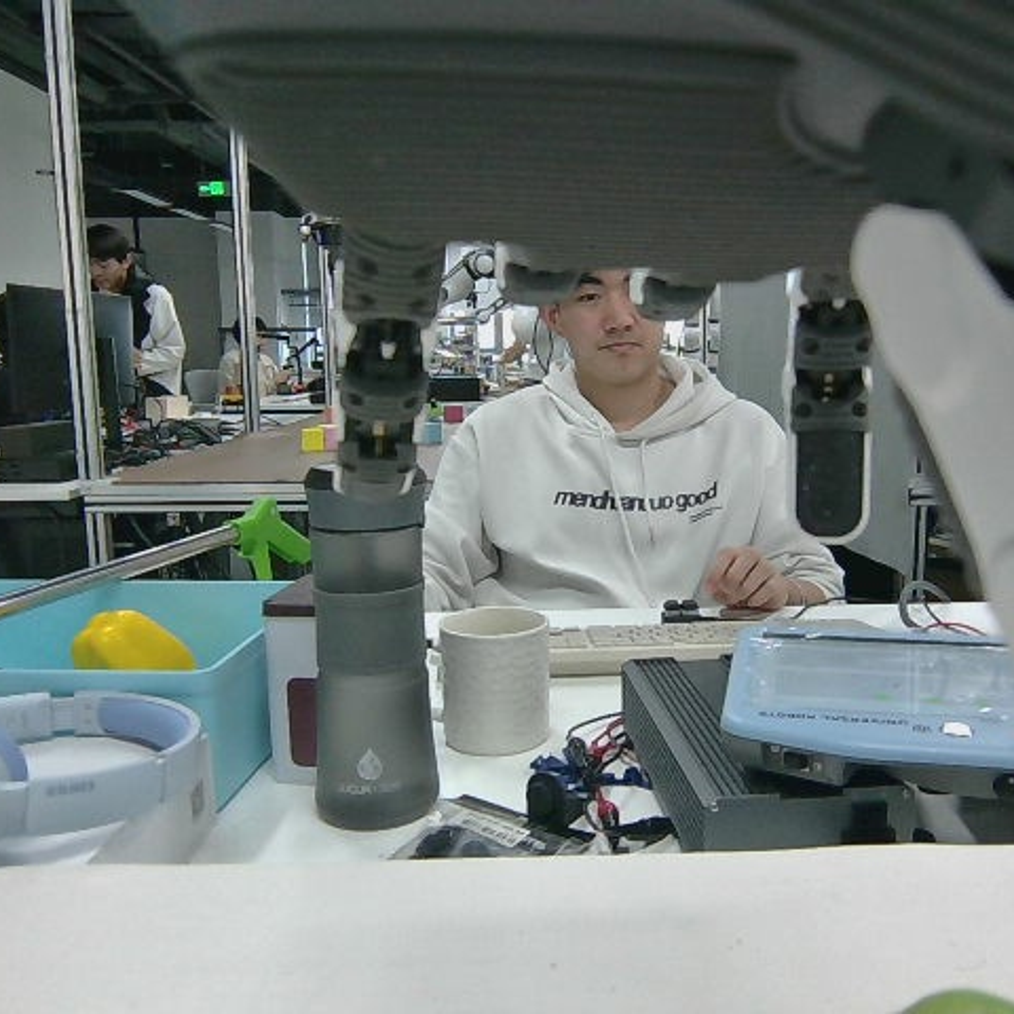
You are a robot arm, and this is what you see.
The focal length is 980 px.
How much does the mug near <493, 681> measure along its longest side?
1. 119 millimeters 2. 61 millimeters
1
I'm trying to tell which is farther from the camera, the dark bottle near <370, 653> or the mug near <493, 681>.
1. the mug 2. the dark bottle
1
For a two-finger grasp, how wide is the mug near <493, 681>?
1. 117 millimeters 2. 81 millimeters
2
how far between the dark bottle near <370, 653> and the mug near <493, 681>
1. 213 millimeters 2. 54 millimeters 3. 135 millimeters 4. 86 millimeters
3
